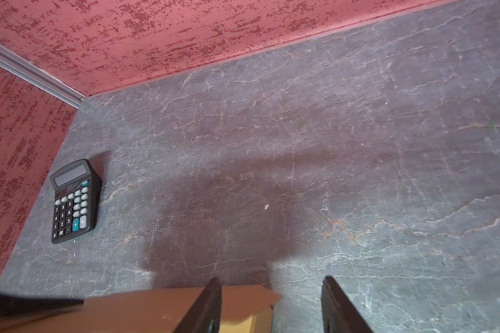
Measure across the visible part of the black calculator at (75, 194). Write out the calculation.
Real size ~ 14.9 cm
Edges: (75, 161), (76, 237)
Size in the image = sqrt((76 - 75)**2 + (237 - 161)**2) = 76 px
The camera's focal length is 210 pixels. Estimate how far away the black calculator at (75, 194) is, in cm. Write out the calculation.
Distance from the camera = focal length * real size / size in the image = 210 * 14.9 / 76 = 41.2 cm
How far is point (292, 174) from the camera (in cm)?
30.0
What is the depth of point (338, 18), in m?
0.365
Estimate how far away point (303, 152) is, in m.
0.304
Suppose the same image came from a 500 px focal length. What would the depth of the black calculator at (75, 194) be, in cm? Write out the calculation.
Distance from the camera = focal length * real size / size in the image = 500 * 14.9 / 76 = 98.0 cm
